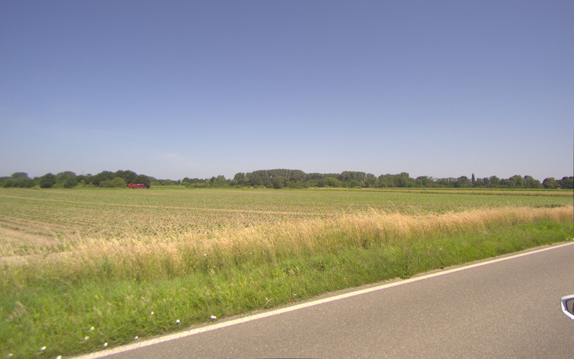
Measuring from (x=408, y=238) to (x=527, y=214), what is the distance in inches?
312

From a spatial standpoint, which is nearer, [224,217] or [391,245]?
[391,245]

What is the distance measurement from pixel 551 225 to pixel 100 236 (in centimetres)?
1722

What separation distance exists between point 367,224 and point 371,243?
914 mm

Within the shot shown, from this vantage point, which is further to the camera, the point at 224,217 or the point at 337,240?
the point at 224,217

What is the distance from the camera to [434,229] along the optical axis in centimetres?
893

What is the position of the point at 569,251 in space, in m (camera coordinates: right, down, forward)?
(6.82, 1.63, 7.15)

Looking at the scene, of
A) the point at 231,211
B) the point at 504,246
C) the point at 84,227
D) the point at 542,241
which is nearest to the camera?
the point at 504,246

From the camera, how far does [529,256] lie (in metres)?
6.61

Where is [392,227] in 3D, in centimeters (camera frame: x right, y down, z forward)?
(283, 120, 808)

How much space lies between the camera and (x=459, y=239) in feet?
24.8

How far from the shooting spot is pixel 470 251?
6.57m

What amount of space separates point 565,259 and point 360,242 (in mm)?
4232

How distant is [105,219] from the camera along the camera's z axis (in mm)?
22079

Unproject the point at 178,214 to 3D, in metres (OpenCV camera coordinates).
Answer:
(-9.72, 2.75, 25.83)

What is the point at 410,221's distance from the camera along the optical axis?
8.60 meters

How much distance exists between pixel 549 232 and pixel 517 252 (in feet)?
11.2

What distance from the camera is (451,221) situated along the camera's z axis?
9626mm

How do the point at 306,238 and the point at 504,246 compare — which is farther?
the point at 504,246

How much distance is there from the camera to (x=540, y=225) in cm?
1006

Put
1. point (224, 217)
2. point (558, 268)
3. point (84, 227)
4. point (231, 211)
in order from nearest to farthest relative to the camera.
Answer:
point (558, 268), point (84, 227), point (224, 217), point (231, 211)

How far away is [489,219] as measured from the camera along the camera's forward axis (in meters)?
10.7

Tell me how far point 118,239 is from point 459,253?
11.1 m
